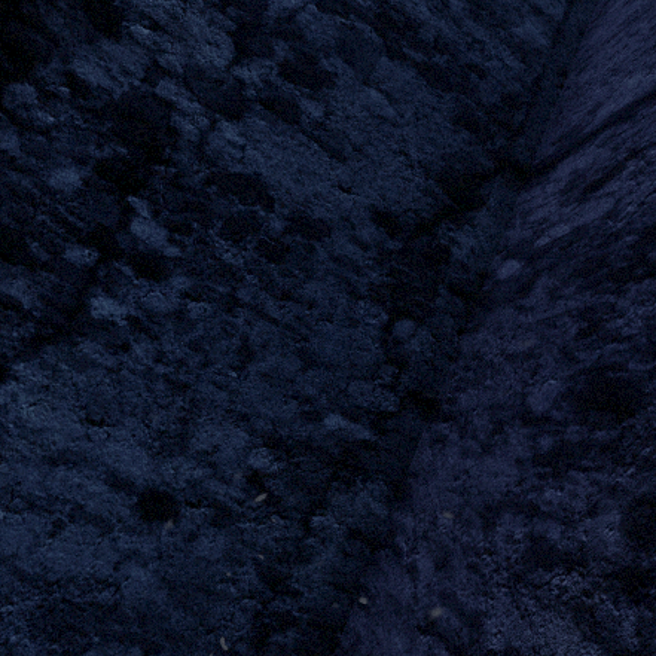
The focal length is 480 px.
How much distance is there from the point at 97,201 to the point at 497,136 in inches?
90.2

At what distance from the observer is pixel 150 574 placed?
2.07 metres

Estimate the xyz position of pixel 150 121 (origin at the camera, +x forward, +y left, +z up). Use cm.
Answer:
(238, 85, 98)

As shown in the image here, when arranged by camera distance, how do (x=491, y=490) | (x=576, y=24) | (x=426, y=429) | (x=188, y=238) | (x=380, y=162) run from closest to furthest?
(x=491, y=490), (x=188, y=238), (x=426, y=429), (x=380, y=162), (x=576, y=24)

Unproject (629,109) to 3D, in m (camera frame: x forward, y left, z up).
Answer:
(2.35, -1.43, 1.02)

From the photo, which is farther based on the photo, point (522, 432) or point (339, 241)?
point (339, 241)

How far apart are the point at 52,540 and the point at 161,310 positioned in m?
1.11

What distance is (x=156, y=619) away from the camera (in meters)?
2.04

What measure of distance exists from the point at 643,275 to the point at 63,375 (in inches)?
92.9

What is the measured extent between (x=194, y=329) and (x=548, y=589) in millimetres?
1780

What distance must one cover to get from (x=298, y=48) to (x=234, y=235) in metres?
1.10

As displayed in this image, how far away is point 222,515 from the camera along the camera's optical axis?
2.20m

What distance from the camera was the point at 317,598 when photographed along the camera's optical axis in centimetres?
225

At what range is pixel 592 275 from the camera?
1965 mm

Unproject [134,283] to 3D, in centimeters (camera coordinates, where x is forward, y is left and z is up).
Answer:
(225, 90, 20)

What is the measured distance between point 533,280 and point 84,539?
240 centimetres

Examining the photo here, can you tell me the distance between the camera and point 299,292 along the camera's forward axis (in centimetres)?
248

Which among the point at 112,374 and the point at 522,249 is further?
the point at 522,249

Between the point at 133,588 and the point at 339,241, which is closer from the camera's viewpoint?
the point at 133,588

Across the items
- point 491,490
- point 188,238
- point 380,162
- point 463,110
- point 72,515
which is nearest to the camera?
point 491,490

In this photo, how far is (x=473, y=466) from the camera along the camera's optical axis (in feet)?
6.60

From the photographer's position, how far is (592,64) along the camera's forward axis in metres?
2.97

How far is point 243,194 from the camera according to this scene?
246 centimetres
